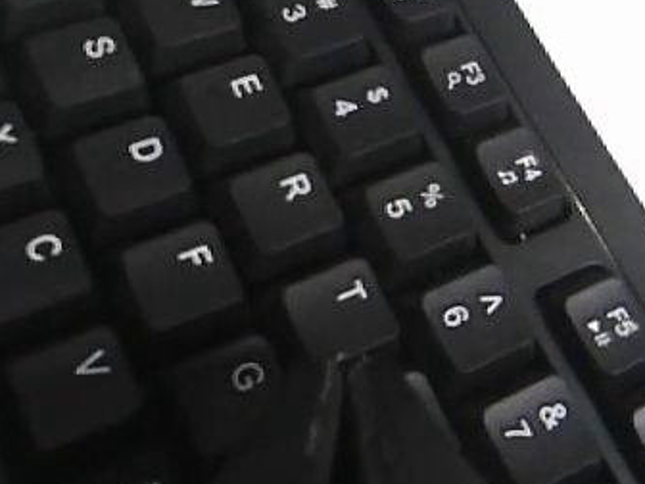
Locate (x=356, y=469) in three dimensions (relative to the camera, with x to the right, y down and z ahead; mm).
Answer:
(3, 23, 97)

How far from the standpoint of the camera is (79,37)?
0.148 metres

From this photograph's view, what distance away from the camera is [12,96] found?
14.6 centimetres

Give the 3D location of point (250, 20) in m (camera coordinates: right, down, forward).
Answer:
(-0.012, -0.037, 0.157)

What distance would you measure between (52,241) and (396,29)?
67 millimetres

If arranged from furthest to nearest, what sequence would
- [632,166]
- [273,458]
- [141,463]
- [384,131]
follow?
[632,166] > [384,131] > [141,463] > [273,458]

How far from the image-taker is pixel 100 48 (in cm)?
14.8

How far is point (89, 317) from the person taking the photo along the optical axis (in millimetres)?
135

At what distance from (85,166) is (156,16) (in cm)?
2.9

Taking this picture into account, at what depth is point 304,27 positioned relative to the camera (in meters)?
0.156

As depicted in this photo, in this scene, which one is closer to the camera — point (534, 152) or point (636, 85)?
point (534, 152)

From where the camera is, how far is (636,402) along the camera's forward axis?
14.2cm

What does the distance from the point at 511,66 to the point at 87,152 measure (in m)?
0.073

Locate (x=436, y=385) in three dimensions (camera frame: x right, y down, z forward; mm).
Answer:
(17, 21, 140)

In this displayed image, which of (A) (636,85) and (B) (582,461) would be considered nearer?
(B) (582,461)

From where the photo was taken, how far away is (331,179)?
0.150m

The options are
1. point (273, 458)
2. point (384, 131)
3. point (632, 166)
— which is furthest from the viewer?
point (632, 166)

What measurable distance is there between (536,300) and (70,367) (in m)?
0.071

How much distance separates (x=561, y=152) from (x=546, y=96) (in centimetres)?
1.1

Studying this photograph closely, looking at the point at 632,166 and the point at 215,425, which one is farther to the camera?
the point at 632,166

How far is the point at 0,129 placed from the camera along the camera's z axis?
141 mm

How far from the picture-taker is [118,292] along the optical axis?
0.136 meters
